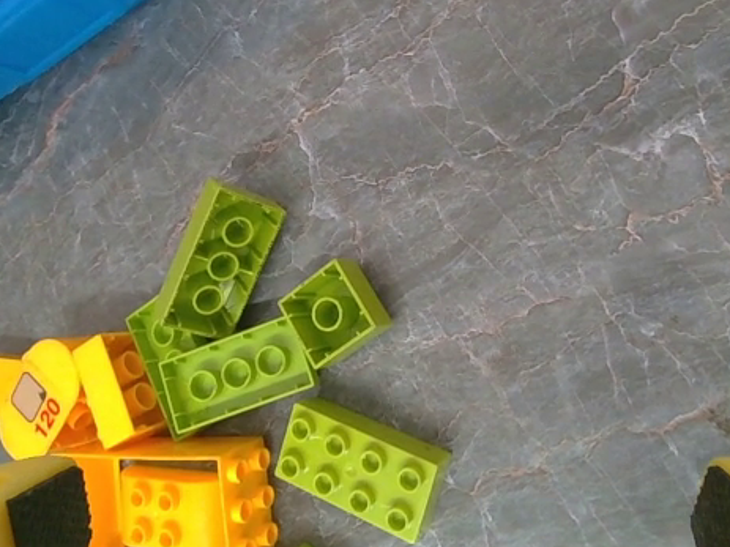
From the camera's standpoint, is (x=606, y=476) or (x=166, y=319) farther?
(x=166, y=319)

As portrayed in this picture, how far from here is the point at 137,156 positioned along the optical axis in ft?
1.04

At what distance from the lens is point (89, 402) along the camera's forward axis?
0.927 feet

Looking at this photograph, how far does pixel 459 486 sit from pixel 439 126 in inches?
5.64

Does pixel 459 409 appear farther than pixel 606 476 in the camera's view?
Yes

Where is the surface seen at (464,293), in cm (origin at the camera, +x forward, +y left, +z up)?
(24.3, -3.9, -0.8)

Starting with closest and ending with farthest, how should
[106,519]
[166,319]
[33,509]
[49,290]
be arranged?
[33,509]
[166,319]
[106,519]
[49,290]

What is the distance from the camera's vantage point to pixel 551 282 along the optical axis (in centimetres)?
22.9

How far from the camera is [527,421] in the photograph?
0.23m

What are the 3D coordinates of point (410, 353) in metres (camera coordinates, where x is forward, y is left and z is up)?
(0.252, -0.019, -0.033)

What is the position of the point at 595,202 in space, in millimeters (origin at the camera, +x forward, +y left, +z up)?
(223, -85, 26)

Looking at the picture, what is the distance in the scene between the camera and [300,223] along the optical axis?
10.82 inches

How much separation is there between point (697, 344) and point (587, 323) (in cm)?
3.7

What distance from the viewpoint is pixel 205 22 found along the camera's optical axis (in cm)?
30.0

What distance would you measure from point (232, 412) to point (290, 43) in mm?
165

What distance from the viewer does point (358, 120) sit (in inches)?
10.40

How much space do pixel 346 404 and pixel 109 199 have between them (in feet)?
0.55

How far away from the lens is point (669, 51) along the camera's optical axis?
214 mm

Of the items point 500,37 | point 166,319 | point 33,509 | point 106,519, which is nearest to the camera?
point 33,509

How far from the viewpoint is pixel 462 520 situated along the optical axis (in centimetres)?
24.1

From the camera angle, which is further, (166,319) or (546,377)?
(166,319)

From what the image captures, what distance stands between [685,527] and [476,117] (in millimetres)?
166

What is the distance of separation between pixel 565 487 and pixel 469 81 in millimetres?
160
